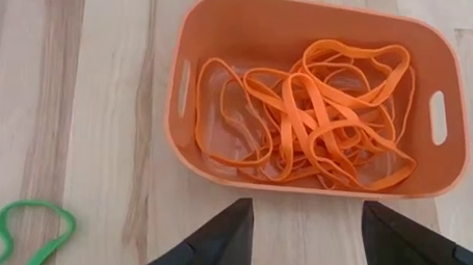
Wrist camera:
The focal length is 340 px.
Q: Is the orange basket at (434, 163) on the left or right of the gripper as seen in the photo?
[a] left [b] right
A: b
